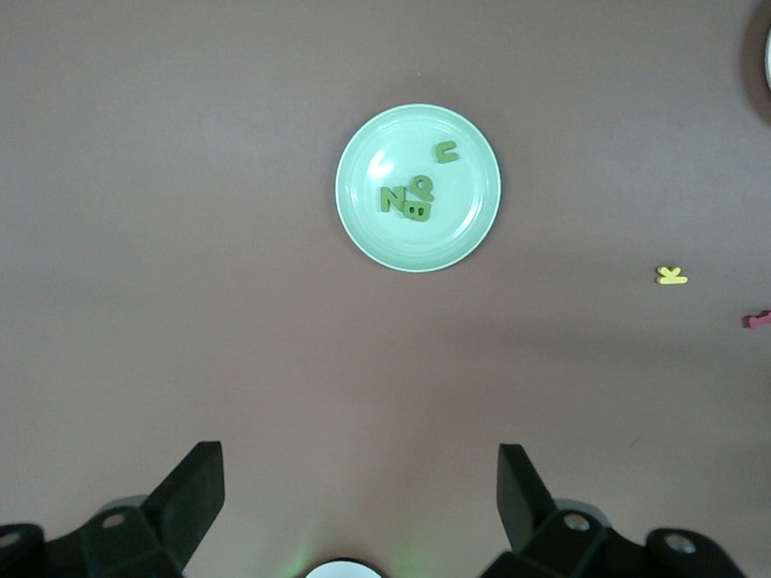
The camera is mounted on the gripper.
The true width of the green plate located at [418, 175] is 200 mm.
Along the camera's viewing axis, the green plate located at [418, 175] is 579 mm out.
